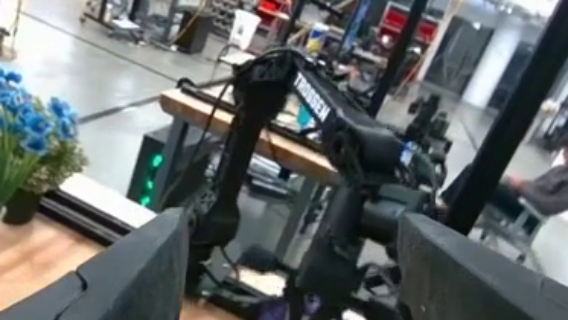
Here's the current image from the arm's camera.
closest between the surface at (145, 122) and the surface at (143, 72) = the surface at (145, 122)
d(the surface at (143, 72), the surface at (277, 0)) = 157cm
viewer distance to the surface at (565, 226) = 506cm
